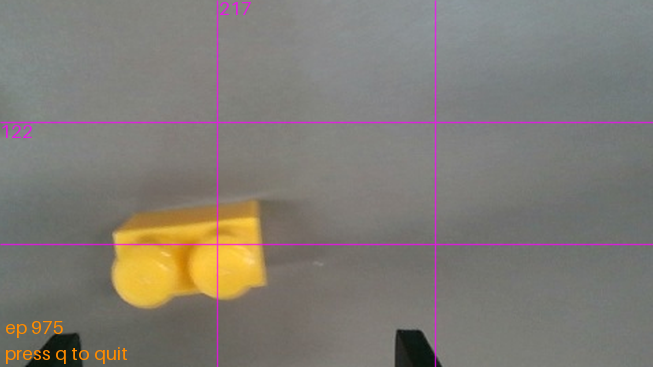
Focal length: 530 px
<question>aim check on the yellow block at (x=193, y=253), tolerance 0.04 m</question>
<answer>Yes</answer>
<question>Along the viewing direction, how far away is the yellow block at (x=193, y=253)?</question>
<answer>Roughly 0.22 m</answer>
